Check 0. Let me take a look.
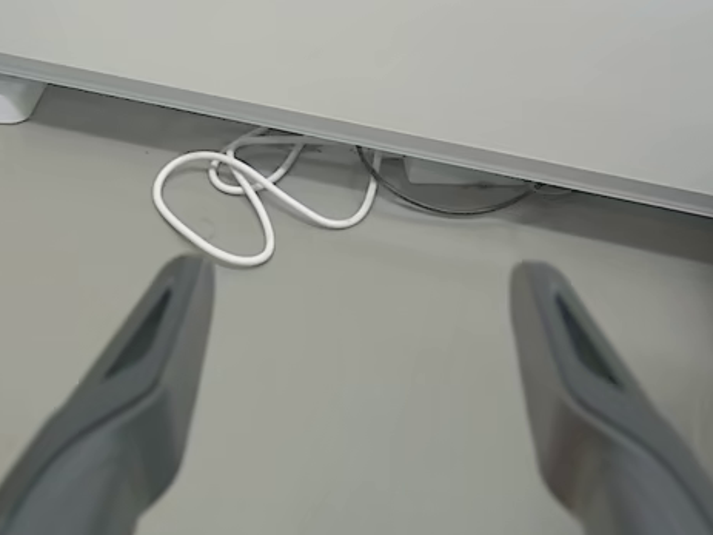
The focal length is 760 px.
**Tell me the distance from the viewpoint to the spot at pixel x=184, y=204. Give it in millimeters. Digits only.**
647

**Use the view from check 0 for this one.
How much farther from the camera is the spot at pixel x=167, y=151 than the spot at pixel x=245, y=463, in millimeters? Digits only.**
234

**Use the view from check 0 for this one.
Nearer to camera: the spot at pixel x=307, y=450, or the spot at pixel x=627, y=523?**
spot at pixel x=627, y=523

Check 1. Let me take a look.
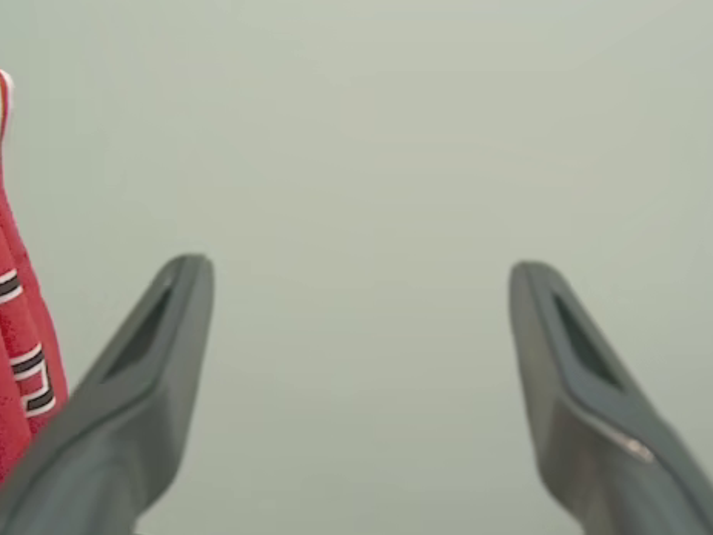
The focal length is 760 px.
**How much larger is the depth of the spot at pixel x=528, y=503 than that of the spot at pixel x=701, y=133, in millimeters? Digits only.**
119

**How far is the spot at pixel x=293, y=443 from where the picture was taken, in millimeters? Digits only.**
782

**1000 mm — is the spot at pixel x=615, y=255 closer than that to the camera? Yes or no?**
yes

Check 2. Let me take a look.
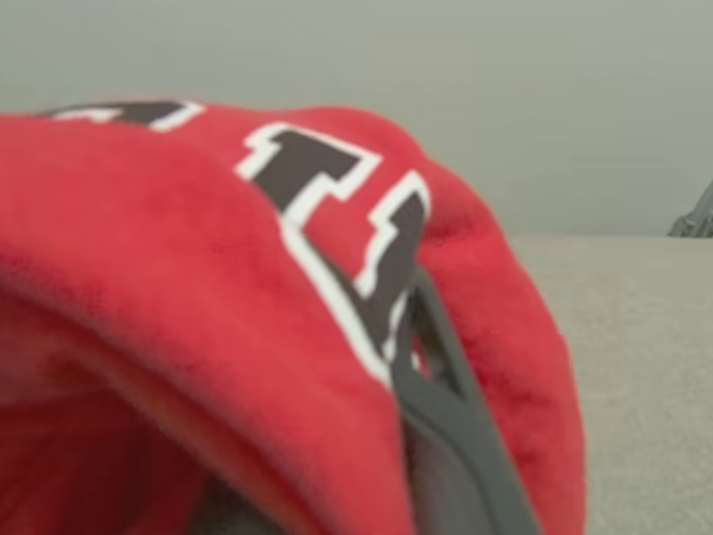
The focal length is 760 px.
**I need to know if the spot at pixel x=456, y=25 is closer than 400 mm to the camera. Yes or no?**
no

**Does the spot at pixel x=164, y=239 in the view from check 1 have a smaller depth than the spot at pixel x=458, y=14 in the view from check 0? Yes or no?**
no

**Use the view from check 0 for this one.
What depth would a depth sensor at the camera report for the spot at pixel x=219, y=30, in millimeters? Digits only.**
595

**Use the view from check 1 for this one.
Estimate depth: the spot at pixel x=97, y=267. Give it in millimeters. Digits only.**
774

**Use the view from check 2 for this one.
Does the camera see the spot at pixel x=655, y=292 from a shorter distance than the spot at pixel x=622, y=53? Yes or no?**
yes

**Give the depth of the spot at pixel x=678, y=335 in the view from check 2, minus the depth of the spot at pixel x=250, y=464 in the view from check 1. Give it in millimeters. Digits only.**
-400

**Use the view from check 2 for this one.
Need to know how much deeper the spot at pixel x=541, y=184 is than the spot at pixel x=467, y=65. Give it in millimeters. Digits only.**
178

